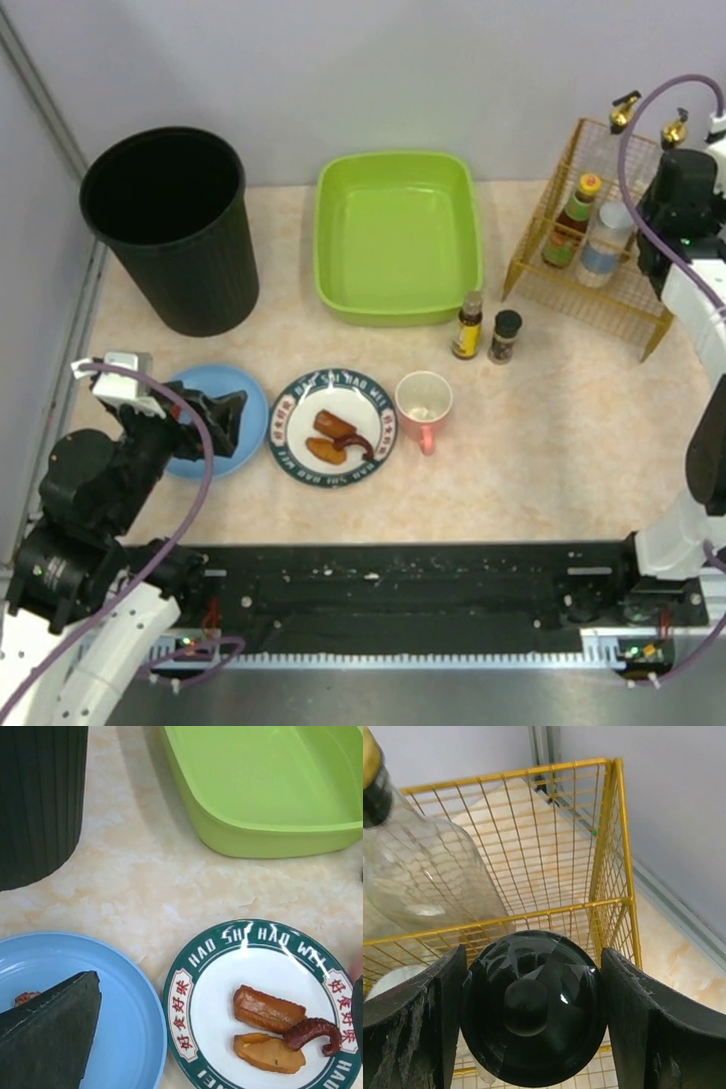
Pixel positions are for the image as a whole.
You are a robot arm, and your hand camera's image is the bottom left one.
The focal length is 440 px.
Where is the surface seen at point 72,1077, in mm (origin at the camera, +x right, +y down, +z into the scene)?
(-31, 49, 125)

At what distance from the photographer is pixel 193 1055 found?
0.376m

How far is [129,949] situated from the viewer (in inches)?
17.25

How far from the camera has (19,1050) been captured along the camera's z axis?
9.5cm

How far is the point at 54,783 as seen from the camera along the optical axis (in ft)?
1.230

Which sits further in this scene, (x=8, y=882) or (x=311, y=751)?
(x=311, y=751)

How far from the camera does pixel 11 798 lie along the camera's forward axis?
0.355 metres

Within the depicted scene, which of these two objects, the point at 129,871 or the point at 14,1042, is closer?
the point at 14,1042

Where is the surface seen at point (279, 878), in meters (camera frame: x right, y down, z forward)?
(0.119, -0.035, 0.522)

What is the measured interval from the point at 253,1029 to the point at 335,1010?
0.293ft

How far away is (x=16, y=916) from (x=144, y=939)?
0.126 meters

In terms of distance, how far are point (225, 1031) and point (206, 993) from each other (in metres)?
0.042

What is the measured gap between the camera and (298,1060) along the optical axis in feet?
1.242

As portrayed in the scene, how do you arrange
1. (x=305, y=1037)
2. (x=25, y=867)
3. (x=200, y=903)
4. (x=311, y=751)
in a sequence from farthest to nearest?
1. (x=311, y=751)
2. (x=200, y=903)
3. (x=25, y=867)
4. (x=305, y=1037)

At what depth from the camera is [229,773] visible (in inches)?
23.99

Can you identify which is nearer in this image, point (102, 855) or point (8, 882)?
point (8, 882)

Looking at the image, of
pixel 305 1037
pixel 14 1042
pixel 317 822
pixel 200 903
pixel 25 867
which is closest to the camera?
pixel 14 1042

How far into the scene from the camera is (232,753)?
0.635 meters

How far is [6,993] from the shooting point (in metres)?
0.389

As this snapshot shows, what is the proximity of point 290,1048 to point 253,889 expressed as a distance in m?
0.195

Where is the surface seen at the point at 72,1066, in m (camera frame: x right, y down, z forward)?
(-0.031, 0.046, 0.125)

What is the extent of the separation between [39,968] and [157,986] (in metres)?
0.108

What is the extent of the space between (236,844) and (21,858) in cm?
22.2
